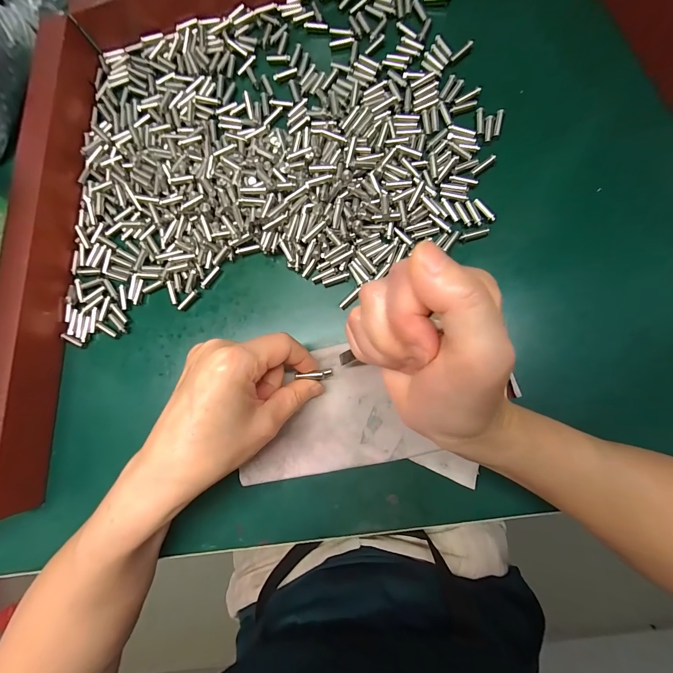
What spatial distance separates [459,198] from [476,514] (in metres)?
0.219

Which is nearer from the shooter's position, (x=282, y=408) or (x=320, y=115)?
(x=282, y=408)

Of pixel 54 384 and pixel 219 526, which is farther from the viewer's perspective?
pixel 54 384

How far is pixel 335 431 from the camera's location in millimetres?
226

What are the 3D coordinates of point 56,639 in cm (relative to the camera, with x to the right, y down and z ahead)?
(-16.6, 17.9, 18.8)

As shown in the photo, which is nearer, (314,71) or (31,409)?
(31,409)

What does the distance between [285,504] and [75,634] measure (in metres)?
0.138

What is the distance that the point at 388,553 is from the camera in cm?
36.4

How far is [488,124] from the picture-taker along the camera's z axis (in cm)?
23.9

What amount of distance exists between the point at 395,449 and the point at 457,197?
0.187 m

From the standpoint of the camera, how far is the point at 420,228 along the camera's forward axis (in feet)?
0.777

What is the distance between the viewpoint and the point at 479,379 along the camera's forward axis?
0.376ft

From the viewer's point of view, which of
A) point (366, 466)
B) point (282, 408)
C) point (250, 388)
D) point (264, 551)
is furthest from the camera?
point (264, 551)

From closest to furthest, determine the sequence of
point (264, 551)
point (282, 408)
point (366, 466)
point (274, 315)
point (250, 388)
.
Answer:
point (250, 388), point (282, 408), point (366, 466), point (274, 315), point (264, 551)

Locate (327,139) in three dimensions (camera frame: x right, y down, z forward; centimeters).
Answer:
(-0.7, -15.4, 24.8)

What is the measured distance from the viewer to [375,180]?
0.238 m

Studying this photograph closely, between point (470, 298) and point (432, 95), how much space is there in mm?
225

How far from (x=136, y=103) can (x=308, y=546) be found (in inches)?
19.58

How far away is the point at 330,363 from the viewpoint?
235 mm

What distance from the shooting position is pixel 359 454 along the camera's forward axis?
222 mm

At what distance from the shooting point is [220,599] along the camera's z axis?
0.411 m

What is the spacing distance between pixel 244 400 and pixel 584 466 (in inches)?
6.72

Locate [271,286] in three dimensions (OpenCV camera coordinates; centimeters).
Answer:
(-5.3, -4.0, 25.6)
